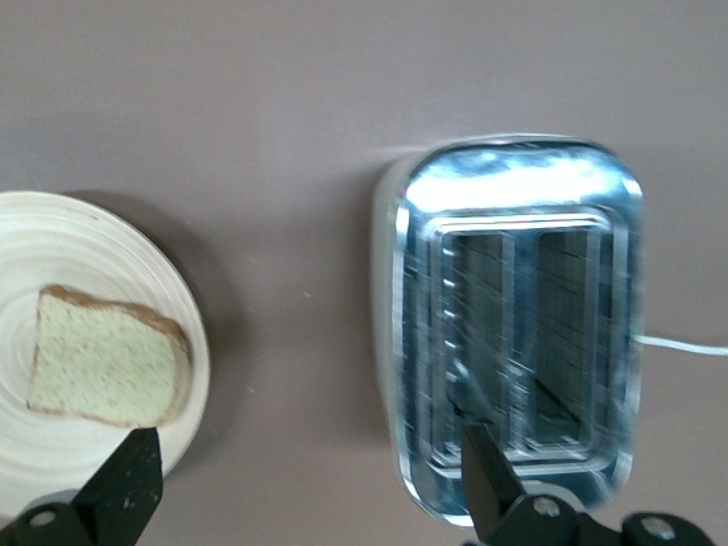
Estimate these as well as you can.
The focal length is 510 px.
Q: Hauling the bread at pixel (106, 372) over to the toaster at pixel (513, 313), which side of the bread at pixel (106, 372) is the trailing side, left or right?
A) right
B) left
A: B
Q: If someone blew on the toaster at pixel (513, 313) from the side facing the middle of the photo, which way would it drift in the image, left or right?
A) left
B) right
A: B
